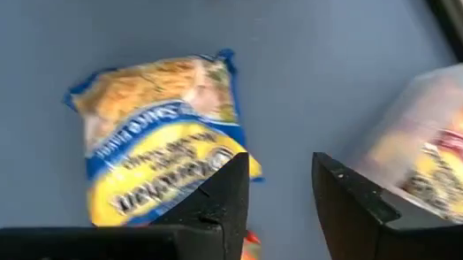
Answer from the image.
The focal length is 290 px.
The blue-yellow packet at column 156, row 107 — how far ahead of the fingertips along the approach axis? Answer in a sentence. To be level with the blue-yellow packet at column 156, row 107, the gripper must still advance 9.3 centimetres.
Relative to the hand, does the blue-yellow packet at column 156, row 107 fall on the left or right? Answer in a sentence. To grasp the blue-yellow packet at column 156, row 107, the jaws have to slide left.
